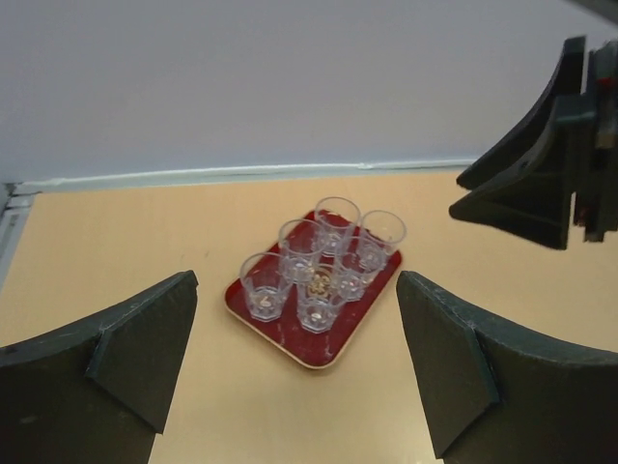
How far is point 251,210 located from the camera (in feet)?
2.02

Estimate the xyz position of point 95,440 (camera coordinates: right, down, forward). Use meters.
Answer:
(-0.047, 0.044, 0.081)

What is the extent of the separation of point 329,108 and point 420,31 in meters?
0.18

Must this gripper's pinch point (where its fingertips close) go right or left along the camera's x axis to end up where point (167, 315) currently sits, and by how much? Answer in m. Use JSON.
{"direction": "left", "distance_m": 0.040}

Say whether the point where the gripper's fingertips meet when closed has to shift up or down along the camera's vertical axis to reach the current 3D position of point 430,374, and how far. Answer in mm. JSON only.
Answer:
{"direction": "down", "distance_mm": 25}

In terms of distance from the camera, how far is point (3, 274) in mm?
491

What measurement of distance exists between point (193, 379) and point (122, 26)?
45.0cm

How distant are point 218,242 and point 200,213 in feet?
0.23

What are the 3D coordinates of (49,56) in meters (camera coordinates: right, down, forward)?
(-0.344, -0.238, 0.491)

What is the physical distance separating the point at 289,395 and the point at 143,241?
0.997 feet

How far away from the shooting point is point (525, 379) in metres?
0.06

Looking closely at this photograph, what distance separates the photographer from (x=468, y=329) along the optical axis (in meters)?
0.09

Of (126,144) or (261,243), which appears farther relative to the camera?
(126,144)

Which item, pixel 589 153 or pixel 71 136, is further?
pixel 71 136

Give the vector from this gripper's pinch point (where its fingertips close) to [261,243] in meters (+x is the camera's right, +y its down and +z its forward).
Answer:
(-0.070, -0.008, 0.419)

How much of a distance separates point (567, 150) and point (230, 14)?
46.8cm

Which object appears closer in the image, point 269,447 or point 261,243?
point 269,447

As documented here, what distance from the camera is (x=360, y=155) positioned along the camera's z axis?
73.1cm

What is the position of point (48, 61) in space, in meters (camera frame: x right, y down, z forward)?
(-0.348, -0.233, 0.495)

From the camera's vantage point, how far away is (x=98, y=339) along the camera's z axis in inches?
3.27

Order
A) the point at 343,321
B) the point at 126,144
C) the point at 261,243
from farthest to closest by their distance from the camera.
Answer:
the point at 126,144 → the point at 261,243 → the point at 343,321

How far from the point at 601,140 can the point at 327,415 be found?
1.158 feet

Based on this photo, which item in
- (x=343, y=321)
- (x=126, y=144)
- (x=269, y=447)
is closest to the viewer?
(x=269, y=447)

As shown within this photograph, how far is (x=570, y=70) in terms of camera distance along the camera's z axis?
0.659 feet

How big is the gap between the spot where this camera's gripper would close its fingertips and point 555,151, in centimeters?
15.2

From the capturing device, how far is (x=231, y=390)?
415 millimetres

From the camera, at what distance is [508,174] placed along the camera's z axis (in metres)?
0.23
